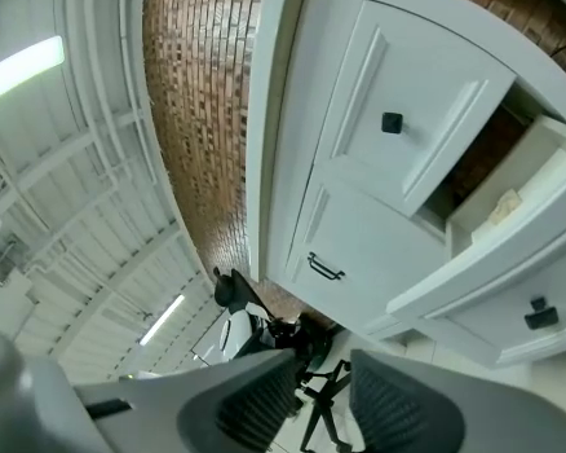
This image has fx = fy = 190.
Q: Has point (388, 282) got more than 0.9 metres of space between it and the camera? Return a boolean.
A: false
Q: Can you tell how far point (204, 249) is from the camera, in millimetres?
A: 3259 millimetres.
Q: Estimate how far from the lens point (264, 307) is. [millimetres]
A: 1093 millimetres, roughly.
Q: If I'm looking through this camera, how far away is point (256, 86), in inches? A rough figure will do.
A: The depth is 12 inches.
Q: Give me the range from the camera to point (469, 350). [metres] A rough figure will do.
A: Roughly 0.15 metres.
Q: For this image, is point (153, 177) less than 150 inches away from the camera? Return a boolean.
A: true
